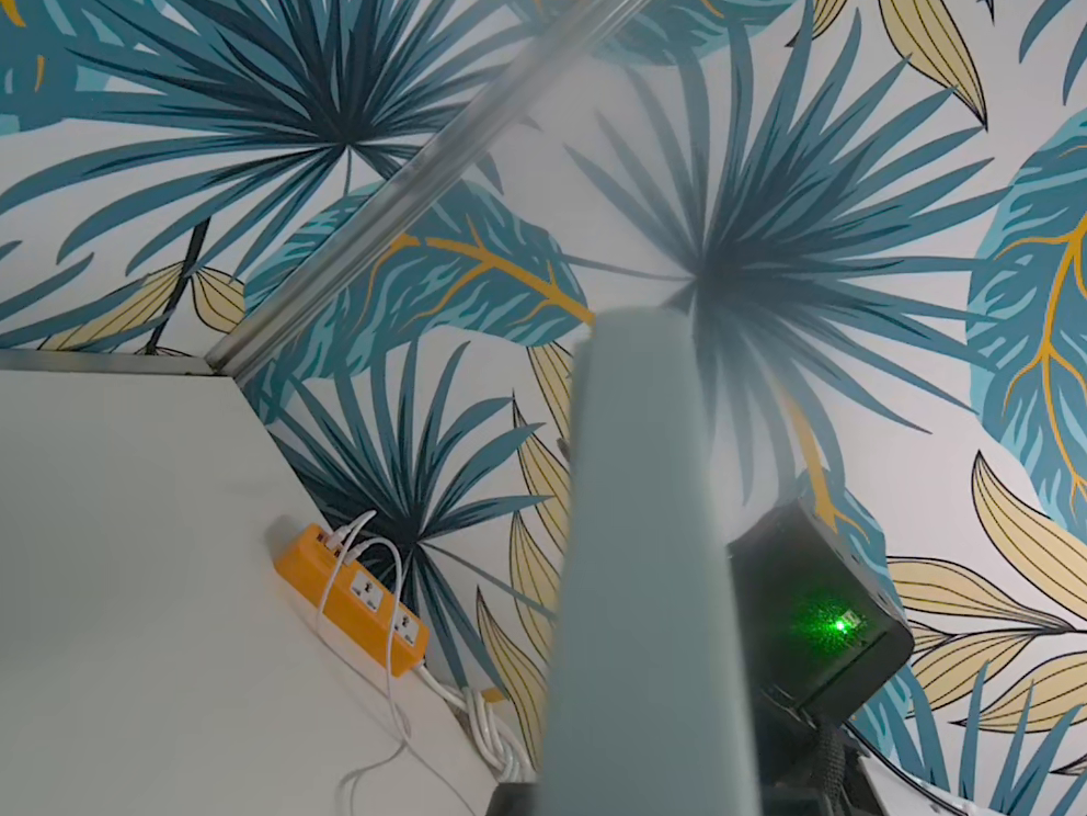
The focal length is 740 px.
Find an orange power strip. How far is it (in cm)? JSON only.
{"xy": [364, 605], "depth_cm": 69.3}
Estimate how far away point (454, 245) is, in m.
0.787
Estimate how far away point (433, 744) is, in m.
0.706
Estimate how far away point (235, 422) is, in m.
0.743
